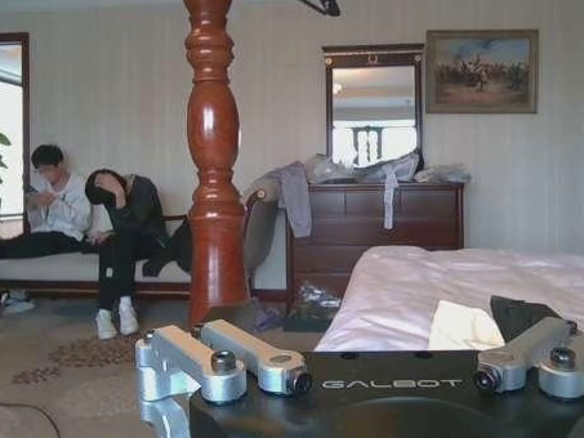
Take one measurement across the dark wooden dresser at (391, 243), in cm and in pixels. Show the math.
Real span ≈ 114.7 cm
Edge pixels: (286, 246), (462, 242)
Span in pixels = √((462 − 286)² + (246 − 242)²) = 176 px
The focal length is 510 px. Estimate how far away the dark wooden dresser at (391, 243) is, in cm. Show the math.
Distance = focal length × real span / span in pixels = 510 × 114.7 / 176 = 332.4 cm
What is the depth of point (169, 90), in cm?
390.9
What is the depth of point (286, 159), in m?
3.837
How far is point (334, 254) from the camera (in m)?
3.325
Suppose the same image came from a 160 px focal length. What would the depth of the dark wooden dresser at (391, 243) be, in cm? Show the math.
Distance = focal length × real span / span in pixels = 160 × 114.7 / 176 = 104.3 cm
